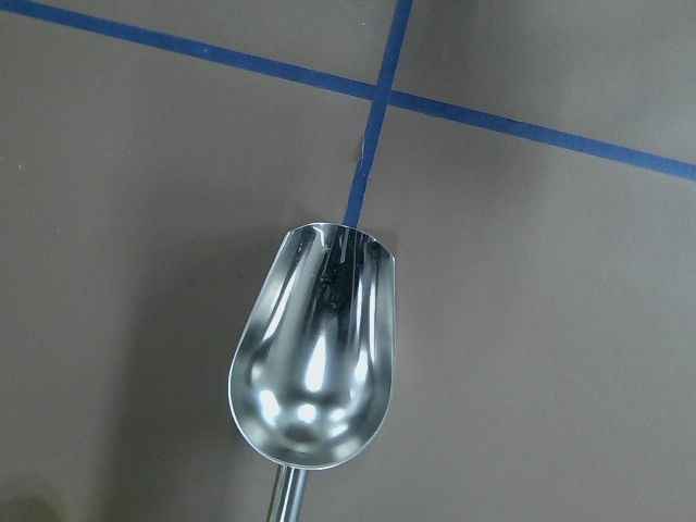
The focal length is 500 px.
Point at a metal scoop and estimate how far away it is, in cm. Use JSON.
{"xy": [312, 363], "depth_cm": 30.7}
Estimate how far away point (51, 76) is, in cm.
32.6
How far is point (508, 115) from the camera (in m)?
0.332
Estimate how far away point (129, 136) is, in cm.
32.8
